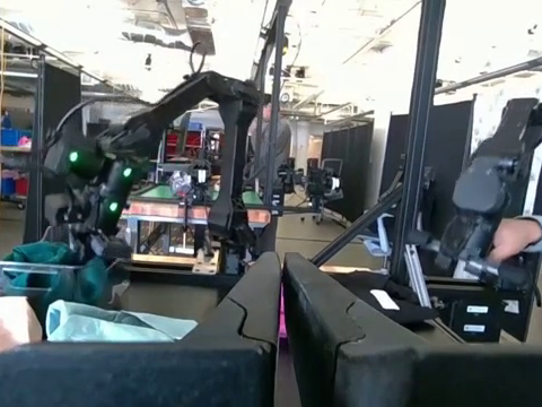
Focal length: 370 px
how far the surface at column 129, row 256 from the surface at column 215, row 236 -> The surface at column 129, row 256 and the surface at column 215, row 236 sit about 249 millimetres from each other.
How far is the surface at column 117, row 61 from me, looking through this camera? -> The estimated depth of the surface at column 117, row 61 from the camera is 4714 millimetres.
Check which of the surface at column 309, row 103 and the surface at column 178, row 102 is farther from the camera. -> From the camera's viewpoint, the farther of the surface at column 309, row 103 and the surface at column 178, row 102 is the surface at column 309, row 103.
